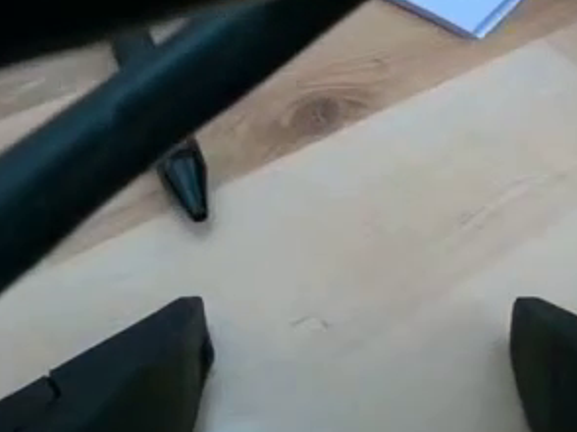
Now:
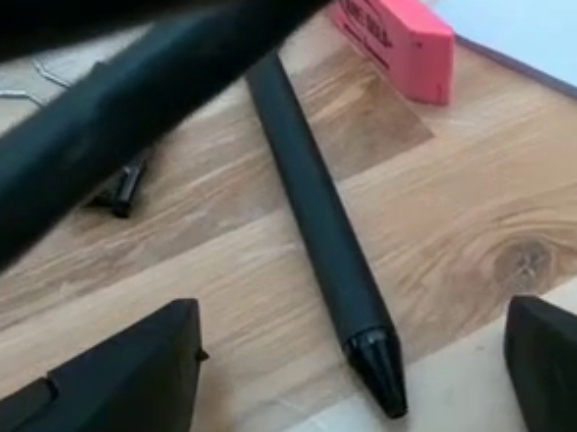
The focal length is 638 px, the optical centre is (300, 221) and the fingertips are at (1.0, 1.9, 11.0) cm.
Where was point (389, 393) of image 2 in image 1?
[194, 202]
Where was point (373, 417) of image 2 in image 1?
[184, 225]
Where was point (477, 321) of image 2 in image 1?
[274, 155]
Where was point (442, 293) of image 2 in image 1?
[248, 138]
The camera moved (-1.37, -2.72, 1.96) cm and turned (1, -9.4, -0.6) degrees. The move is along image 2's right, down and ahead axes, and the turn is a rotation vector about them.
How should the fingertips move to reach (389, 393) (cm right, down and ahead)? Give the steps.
In image 1: (194, 202)
Lens distortion: small
With the camera's turn undone = (194, 202) rotated by (-1, 9.4, 0.6) degrees = (300, 213)
Shift in y = 213 - 393 = -180 px
Pixels from centre = 213 - 221 = -8 px
Depth = (focal length × move down - pixels from centre × move ahead) / shift = (638 × (-2.72) - (-8) × 1.96) / (-180) = (-1735.36 - (-15.68)) / (-180) = -1719.68 / (-180) = 9.6 cm
Right of the camera = (x - centre x) × depth / focal length = (389 - 300) × 9.6 / 638 = 1.3 cm
Down from the camera = (y - centre y) × depth / focal length = (393 - 221) × 9.6 / 638 = 2.6 cm
Offset = (right, down, depth) - fingertips = (1.3, 2.6, 9.6) - (1.0, 1.9, 11.0) = (0.3, 0.7, -1.4) cm
Between the fingers? yes
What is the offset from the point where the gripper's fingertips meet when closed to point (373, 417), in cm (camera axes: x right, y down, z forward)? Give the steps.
In image 1: (184, 225)
Lens distortion: small
With the camera's turn undone = (184, 225) rotated by (-1, 9.4, 0.6) degrees = (290, 235)
Shift in y = 235 - 417 = -182 px
Pixels from centre = 235 - 221 = 14 px
Depth = (focal length × move down - pixels from centre × move ahead) / shift = (638 × (-2.72) - 14 × 1.96) / (-182) = (-1735.36 - 27.44) / (-182) = -1762.8 / (-182) = 9.7 cm
Right of the camera = (x - centre x) × depth / focal length = (373 - 300) × 9.7 / 638 = 1.1 cm
Down from the camera = (y - centre y) × depth / focal length = (417 - 221) × 9.7 / 638 = 3.0 cm
Offset = (right, down, depth) - fingertips = (1.1, 3.0, 9.7) - (1.0, 1.9, 11.0) = (0.1, 1.1, -1.3) cm
Between the fingers? yes
